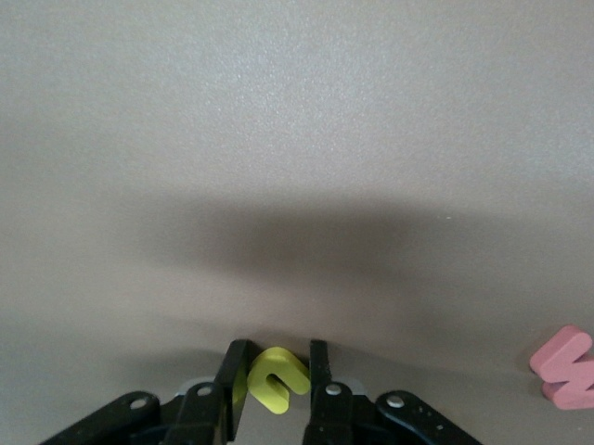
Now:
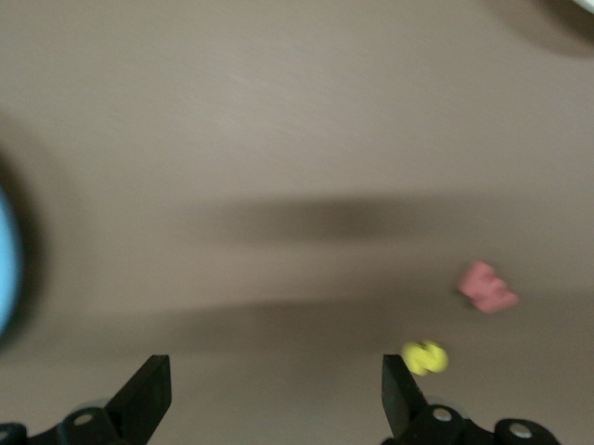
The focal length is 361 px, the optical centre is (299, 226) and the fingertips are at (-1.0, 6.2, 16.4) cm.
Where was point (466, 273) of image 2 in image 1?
[549, 343]
